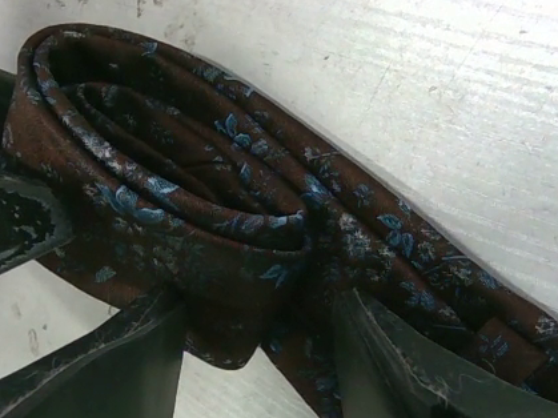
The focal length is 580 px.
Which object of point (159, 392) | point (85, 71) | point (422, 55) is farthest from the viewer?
point (85, 71)

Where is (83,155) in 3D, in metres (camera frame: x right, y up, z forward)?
(-0.045, 0.012, 0.133)

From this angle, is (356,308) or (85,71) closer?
(356,308)

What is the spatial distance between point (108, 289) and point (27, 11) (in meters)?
0.13

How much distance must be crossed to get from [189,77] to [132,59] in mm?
17

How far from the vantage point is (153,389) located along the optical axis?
113mm

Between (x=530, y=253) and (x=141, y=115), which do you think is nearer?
(x=530, y=253)

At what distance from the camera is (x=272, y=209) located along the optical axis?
0.487 feet

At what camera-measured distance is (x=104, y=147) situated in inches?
5.27

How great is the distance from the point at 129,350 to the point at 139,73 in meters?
0.09

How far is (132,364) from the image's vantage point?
0.10 meters

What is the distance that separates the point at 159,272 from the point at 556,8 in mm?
105

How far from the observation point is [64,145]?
0.437ft

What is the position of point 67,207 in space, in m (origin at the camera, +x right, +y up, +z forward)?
(-0.051, 0.000, 0.139)

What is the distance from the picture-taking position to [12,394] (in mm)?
76

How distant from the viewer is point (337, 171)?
0.490ft

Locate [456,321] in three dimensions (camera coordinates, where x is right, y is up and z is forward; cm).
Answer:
(4.1, -2.6, 13.5)

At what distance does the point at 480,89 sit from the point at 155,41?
0.09 metres

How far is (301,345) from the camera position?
0.16 m

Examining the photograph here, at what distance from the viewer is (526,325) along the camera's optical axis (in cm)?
12.8

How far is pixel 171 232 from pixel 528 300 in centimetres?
8.2

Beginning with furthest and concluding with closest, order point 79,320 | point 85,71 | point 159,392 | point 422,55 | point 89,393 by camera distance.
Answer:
point 79,320 → point 85,71 → point 422,55 → point 159,392 → point 89,393

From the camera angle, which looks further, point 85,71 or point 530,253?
point 85,71
